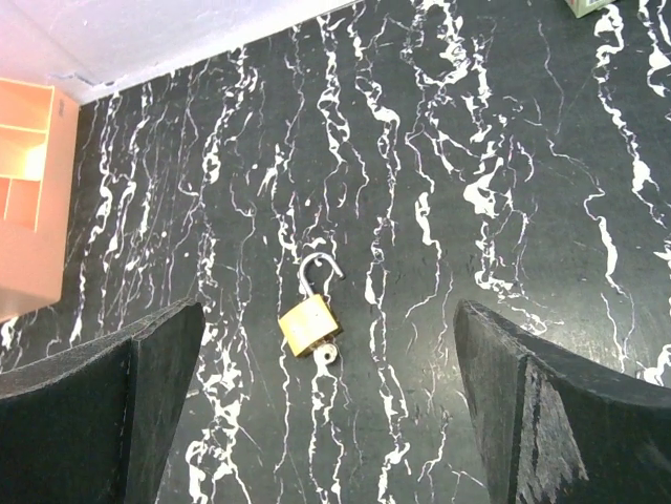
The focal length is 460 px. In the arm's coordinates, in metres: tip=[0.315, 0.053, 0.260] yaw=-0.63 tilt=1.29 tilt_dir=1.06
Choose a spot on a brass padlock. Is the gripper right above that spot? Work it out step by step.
Brass padlock: at (309, 324)
Going straight down, the gripper lands at: (457, 388)
Gap right in the picture ≈ -0.122 m
Gap up in the picture ≈ 0.059 m
Picture right, in the arm's axes = (cos(yaw), sin(yaw)) = (cos(-0.63), sin(-0.63)) = (0.808, -0.589)
Picture up, in the arm's axes = (-sin(yaw), cos(yaw)) = (0.589, 0.808)
Move = gap right * picture right + gap up * picture up = -0.122 * (0.808, -0.589) + 0.059 * (0.589, 0.808) = (-0.064, 0.120) m
New position = tip + move = (0.315, 0.053) + (-0.064, 0.120) = (0.251, 0.173) m
Distance to move = sqrt((-0.064)^2 + 0.120^2) = 0.136 m
Lined up (within 0.02 m)? 0.136 >= 0.02, so no
